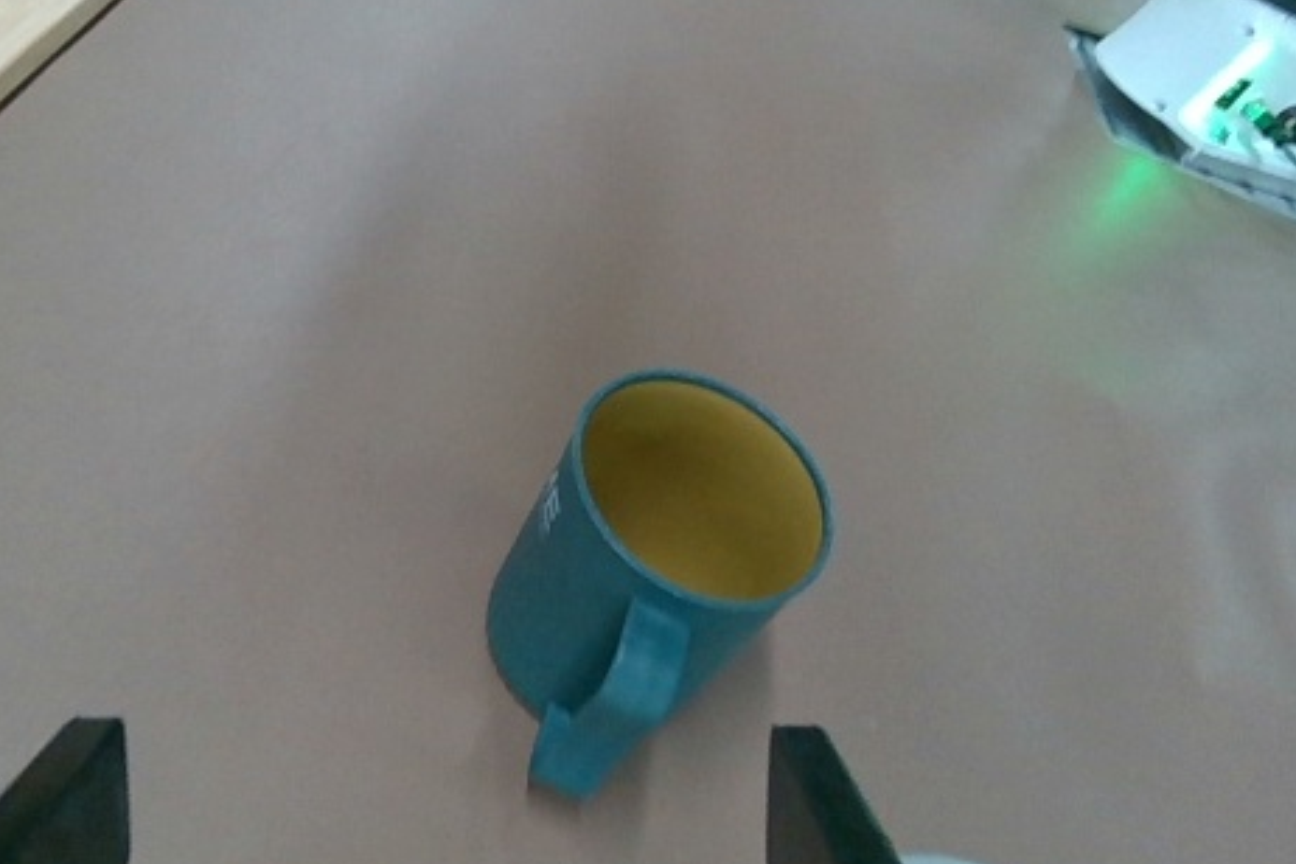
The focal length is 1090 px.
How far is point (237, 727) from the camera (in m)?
0.307
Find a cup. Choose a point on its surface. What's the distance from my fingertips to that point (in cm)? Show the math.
Where the fingertips would meet: pixel (450, 745), depth ≈ 16.4 cm
Cup: pixel (683, 520), depth ≈ 35.1 cm
Forward = object depth − fingertip depth = 35.1 − 16.4 = 18.7 cm
Right of the fingertips ≈ 6.3 cm
Down from the fingertips ≈ -0.2 cm
Total distance = √(forward² + right² + down²) = √(18.7² + 6.3² + (-0.2)²) = 19.7 cm
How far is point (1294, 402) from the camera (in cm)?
62.4
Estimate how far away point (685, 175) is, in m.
0.583
